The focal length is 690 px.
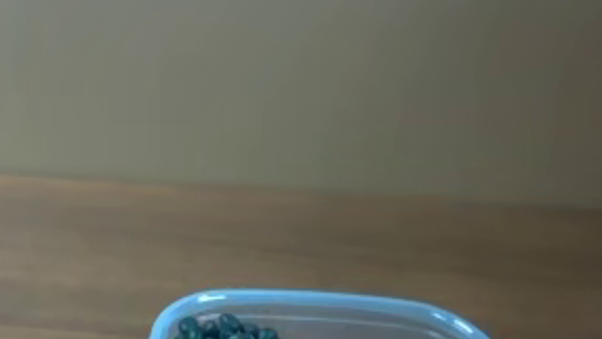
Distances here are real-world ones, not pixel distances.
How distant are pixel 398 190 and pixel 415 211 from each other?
0.033 metres

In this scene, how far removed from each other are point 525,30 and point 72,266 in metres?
0.425

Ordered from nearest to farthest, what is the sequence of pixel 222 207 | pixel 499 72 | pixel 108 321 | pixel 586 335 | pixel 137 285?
pixel 108 321, pixel 137 285, pixel 586 335, pixel 222 207, pixel 499 72

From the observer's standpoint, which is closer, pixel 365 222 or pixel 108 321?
pixel 108 321

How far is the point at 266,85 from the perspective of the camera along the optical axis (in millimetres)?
611

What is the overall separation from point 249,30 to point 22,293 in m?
0.293

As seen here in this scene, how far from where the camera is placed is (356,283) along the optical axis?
1.686 feet

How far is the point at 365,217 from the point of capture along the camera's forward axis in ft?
2.021

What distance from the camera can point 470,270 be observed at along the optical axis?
1.826 feet

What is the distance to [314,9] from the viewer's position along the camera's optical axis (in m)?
0.592

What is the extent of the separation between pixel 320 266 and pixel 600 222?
11.65 inches

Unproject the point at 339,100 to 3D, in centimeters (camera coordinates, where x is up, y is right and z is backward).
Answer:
(6.1, 3.1, -62.6)

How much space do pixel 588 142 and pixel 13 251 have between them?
20.26 inches

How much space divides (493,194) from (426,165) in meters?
0.074

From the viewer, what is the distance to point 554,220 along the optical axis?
2.185 ft

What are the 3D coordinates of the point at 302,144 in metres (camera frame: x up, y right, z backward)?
(0.022, -0.002, -0.638)

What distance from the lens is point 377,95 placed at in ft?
2.070

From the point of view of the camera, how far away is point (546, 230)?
64.4 cm

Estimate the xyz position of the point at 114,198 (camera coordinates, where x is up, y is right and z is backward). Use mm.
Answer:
(-26, -164, -583)

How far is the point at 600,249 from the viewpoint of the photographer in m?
0.622

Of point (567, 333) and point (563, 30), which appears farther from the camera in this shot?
point (563, 30)

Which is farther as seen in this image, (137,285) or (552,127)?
(552,127)

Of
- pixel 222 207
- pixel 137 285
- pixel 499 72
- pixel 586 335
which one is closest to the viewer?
pixel 137 285
